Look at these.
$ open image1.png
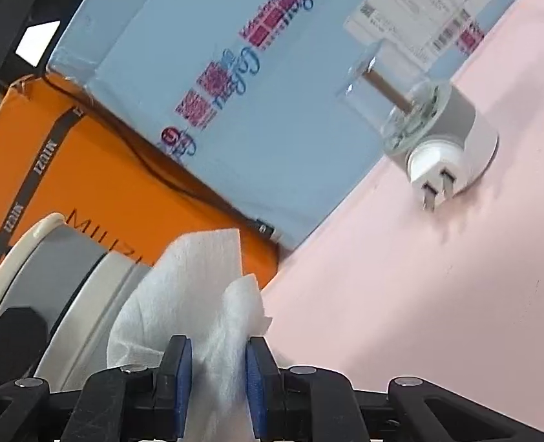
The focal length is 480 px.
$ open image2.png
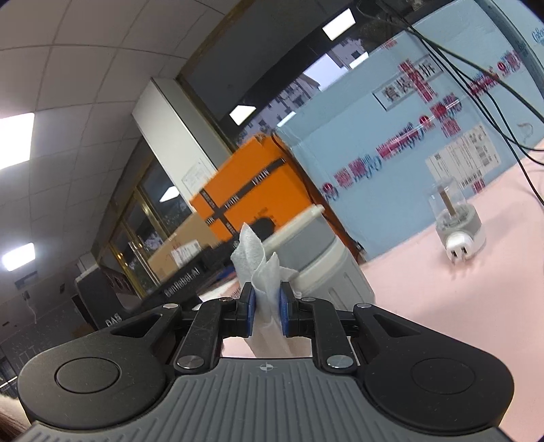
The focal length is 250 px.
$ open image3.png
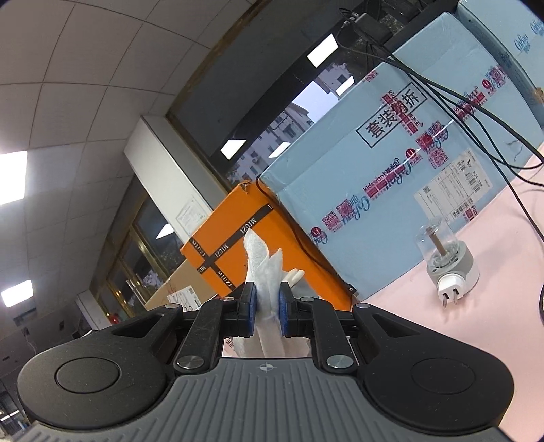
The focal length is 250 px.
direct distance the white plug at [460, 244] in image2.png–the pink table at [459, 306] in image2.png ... 6.9 centimeters
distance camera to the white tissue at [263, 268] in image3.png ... 13.0 centimeters
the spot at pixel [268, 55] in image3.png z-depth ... 269.9 centimeters
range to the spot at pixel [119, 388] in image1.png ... 8.4 centimeters
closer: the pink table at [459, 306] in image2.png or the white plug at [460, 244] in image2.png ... the pink table
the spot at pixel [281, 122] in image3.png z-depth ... 315.5 centimeters
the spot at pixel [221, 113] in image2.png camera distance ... 311.1 centimeters
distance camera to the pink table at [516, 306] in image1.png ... 16.7 centimeters
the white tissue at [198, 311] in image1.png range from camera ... 13.0 centimeters
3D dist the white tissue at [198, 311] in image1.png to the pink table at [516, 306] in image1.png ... 12.1 centimeters
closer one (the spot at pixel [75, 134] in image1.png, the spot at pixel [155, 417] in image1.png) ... the spot at pixel [155, 417] in image1.png
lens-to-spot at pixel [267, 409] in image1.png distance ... 9.1 centimeters
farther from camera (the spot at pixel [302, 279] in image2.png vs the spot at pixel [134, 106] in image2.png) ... the spot at pixel [134, 106] in image2.png
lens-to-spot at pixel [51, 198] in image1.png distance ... 42.3 centimeters
